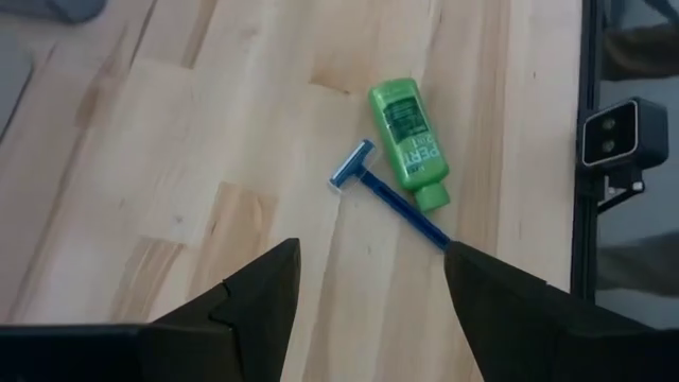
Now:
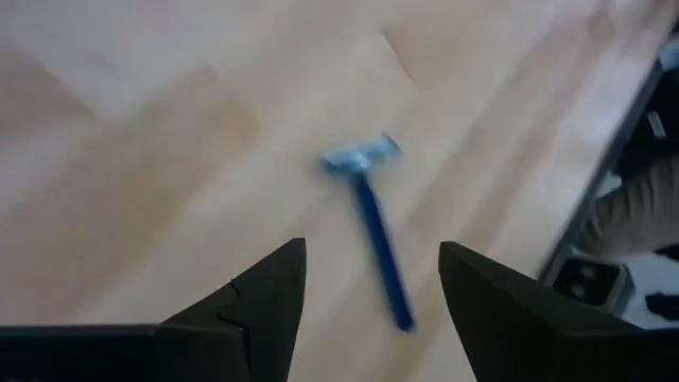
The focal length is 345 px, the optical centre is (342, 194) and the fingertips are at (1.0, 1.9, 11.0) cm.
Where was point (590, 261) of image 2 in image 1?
[606, 112]
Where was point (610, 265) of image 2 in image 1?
[624, 105]
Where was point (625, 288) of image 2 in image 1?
[646, 119]
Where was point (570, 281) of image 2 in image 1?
[601, 141]
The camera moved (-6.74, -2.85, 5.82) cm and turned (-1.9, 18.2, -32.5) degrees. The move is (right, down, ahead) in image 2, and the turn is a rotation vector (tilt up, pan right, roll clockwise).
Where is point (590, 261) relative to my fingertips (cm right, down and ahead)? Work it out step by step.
In image 1: (606, 112)
Lens distortion: small
With the camera's turn undone = (606, 112) rotated by (1.9, -18.2, 32.5) degrees = (471, 218)
Shift in x = 471 - 590 = -119 px
Pixels from centre = 471 - 342 = 129 px
Depth = (focal length · move right - pixels from centre · move ahead) / shift = (345 · (-6.74) - 129 · 5.82) / (-119) = (-2325.3 - 750.78) / (-119) = -3076.08 / (-119) = 25.8 cm
Right of the camera ≈ 18.8 cm
Down from the camera ≈ 5.1 cm
Offset = (right, down, depth) - fingertips = (18.8, 5.1, 25.8) - (1.0, 1.9, 11.0) = (17.8, 3.2, 14.8) cm
Is that point where the fingertips would close? no
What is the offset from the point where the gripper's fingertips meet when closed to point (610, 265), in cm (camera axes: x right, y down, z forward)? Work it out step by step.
In image 1: (624, 105)
Lens distortion: small
With the camera's turn undone = (624, 105) rotated by (1.9, -18.2, 32.5) degrees = (485, 220)
Shift in x = 485 - 610 = -125 px
Pixels from centre = 485 - 342 = 143 px
Depth = (focal length · move right - pixels from centre · move ahead) / shift = (345 · (-6.74) - 143 · 5.82) / (-125) = (-2325.3 - 832.26) / (-125) = -3157.56 / (-125) = 25.3 cm
Right of the camera ≈ 20.0 cm
Down from the camera ≈ 5.3 cm
Offset = (right, down, depth) - fingertips = (20.0, 5.3, 25.3) - (1.0, 1.9, 11.0) = (19.0, 3.4, 14.3) cm
Is that point where the fingertips would close? no
